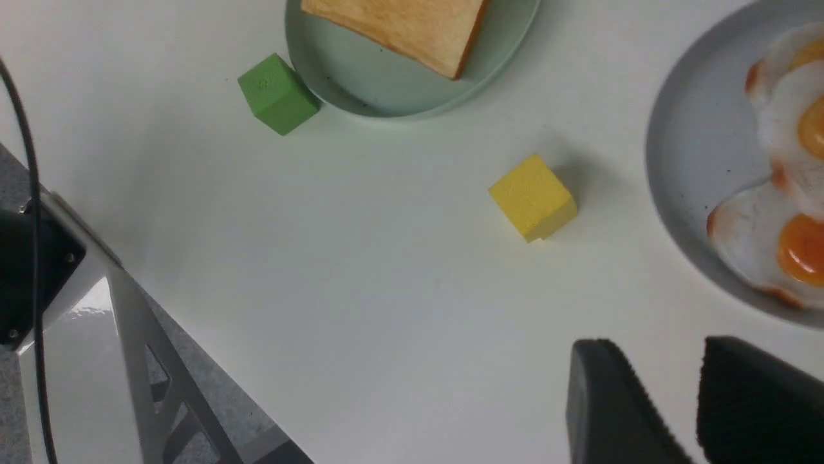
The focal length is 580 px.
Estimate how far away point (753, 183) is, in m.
0.314
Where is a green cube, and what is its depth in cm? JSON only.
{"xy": [281, 100], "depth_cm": 39.5}
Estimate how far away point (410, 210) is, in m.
0.382
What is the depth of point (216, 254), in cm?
42.5
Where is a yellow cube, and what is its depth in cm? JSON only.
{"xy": [533, 198], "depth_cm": 32.1}
